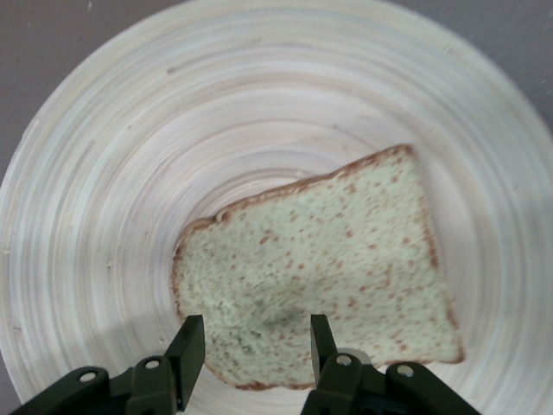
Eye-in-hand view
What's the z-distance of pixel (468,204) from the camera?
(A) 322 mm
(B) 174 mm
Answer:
B
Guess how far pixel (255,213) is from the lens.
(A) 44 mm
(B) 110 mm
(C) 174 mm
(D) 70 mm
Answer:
C
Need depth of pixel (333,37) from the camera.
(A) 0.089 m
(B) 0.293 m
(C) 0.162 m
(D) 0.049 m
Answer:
C
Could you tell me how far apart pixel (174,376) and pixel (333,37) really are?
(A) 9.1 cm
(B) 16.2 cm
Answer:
B
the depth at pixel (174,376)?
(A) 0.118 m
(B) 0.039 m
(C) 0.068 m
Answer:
A
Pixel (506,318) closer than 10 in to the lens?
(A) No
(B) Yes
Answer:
B
